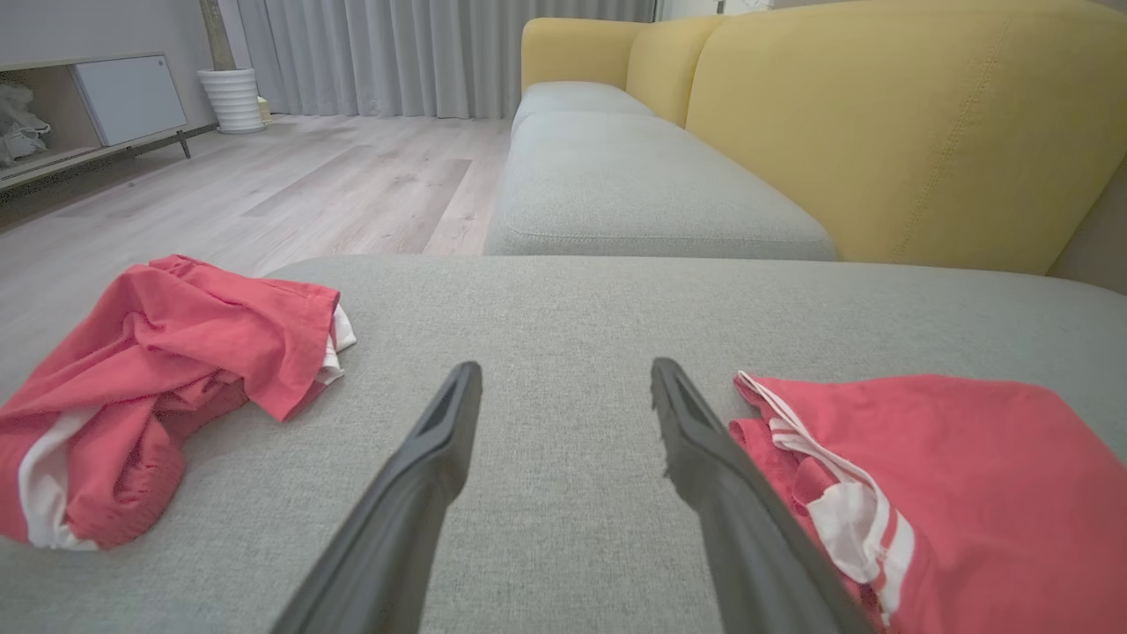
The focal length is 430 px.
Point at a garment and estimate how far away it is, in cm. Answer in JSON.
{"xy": [197, 337], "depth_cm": 24.2}
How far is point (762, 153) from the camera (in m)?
0.977
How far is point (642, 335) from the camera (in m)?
0.336
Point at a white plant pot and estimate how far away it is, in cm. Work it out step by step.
Position in the image: (229, 84)
Edges: (211, 104), (257, 95)
Span in pixels = √((257 - 211)² + (104 - 95)²) = 47 px
Physical span ≈ 28.5 cm
Depth = focal length · physical span / span in pixels = 430 · 28.5 / 47 = 260.7 cm
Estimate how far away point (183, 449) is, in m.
0.242
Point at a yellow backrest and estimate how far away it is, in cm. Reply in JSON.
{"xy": [925, 113], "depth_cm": 56.5}
